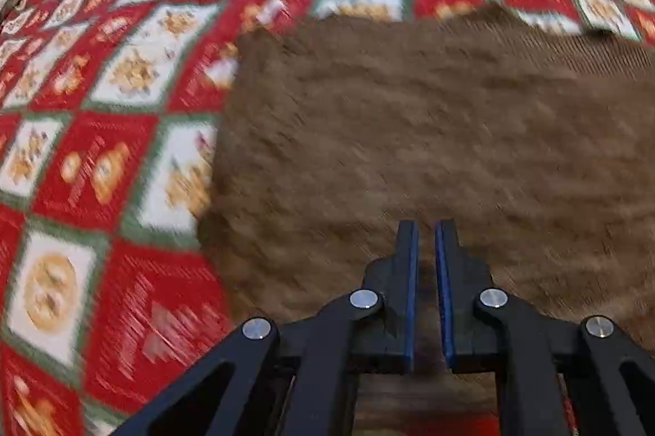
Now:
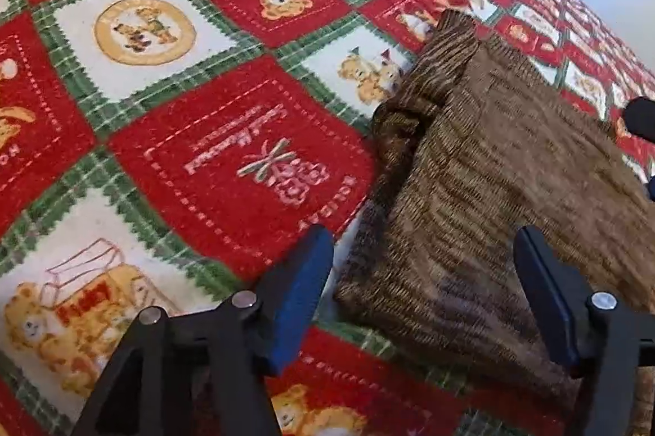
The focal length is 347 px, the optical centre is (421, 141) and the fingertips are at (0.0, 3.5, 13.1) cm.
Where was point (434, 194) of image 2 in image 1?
[266, 289]
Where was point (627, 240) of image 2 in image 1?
[556, 144]
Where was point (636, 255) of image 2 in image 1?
[580, 154]
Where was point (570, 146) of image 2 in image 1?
[432, 85]
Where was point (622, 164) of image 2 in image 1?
[521, 45]
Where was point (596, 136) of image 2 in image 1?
[471, 38]
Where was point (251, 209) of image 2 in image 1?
[168, 378]
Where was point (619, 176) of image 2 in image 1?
[518, 68]
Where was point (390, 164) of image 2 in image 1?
[220, 276]
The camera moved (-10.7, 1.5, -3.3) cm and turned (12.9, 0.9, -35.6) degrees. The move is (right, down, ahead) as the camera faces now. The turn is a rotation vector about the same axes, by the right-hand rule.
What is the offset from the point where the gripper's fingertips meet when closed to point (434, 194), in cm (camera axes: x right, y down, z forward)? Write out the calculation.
Match in image 1: (266, 289)
Lens distortion: too large to triangulate
Depth ~ 14.6 cm
Right of the camera = (x - centre x) * depth / focal length = (434 - 421) * 14.6 / 347 = 0.5 cm
Down from the camera = (y - centre y) * depth / focal length = (194 - 141) * 14.6 / 347 = 2.2 cm
From the fingertips = (right, down, depth) - fingertips = (0.5, 2.2, 14.6) - (0.0, 3.5, 13.1) = (0.5, -1.3, 1.5) cm
If I closed now, would that point be between the fingertips? no
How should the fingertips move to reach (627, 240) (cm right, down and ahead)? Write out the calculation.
Match in image 1: (556, 144)
Lens distortion: too large to triangulate
Depth ~ 22.5 cm
Right of the camera ~ 15.8 cm
Down from the camera ~ 7.6 cm
From the fingertips = (right, down, depth) - fingertips = (15.8, 7.6, 22.5) - (0.0, 3.5, 13.1) = (15.8, 4.1, 9.4) cm
If I closed now, would that point be between the fingertips? no
